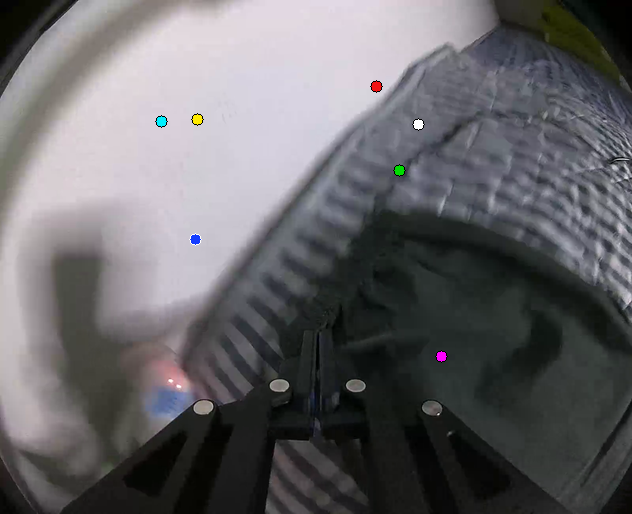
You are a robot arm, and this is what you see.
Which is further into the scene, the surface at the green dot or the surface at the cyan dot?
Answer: The surface at the green dot.
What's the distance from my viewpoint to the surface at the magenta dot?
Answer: ~4.7 in.
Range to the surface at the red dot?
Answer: ~8.0 in.
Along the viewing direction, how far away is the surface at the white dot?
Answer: ~7.7 in.
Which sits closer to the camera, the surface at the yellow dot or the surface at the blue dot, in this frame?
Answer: The surface at the yellow dot.
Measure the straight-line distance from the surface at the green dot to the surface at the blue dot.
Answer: ~6.7 in.
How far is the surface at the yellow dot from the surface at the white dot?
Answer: ~7.9 in.
